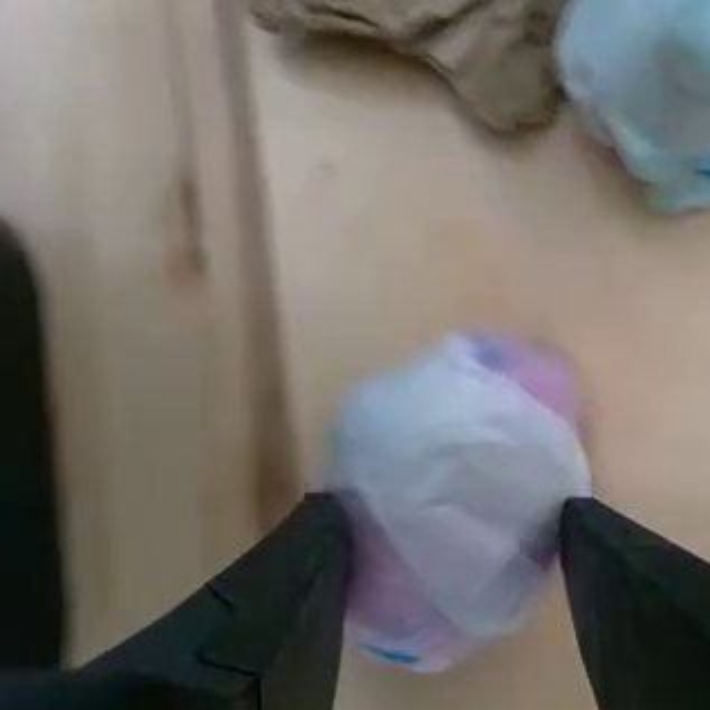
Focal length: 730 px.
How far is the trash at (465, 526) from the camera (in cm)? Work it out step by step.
Physical size ≈ 4.7 cm
Edges: (440, 343), (482, 642)
Size in pixels = √((482 - 440)² + (642 - 343)²) = 302 px
Distance from the camera = focal length · physical size / size in pixels = 730 · 4.7 / 302 = 11.4 cm
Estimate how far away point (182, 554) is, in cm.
14.4
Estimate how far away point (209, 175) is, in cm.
16.2
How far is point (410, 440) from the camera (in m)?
0.106
